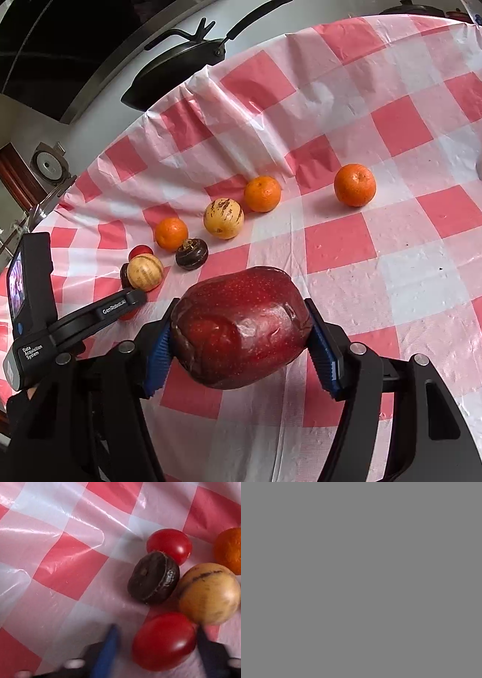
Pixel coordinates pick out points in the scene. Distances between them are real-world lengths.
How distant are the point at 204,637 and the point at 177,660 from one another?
0.021 metres

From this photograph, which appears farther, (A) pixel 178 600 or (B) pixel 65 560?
(B) pixel 65 560

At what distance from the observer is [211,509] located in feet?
0.530

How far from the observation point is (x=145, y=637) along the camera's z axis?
0.337 feet

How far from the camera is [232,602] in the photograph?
9.8cm

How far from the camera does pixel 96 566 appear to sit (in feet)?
0.573

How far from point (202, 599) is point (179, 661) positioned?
4.0cm

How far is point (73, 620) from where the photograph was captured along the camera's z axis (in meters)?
0.140

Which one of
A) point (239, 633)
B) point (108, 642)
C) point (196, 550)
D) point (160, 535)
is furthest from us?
point (196, 550)

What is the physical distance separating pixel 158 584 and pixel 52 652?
0.305ft

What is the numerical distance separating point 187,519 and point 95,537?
0.096 metres

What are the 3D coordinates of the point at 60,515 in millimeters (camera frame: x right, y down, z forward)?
(-57, -59, 159)

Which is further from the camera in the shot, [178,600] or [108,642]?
[178,600]

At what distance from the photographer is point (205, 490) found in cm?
15.4

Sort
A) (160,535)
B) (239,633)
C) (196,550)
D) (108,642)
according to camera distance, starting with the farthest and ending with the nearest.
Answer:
(196,550) → (160,535) → (239,633) → (108,642)

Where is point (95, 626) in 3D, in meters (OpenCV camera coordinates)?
(-0.020, 0.035, 0.136)

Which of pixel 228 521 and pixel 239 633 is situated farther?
pixel 228 521

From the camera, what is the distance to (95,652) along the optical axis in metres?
0.088

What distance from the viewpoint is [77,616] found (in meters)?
0.143

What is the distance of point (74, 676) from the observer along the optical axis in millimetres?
71

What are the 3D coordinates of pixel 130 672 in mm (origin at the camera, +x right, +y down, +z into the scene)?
(4, 60, 112)

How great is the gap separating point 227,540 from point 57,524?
15.2 cm

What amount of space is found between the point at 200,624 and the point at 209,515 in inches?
4.69
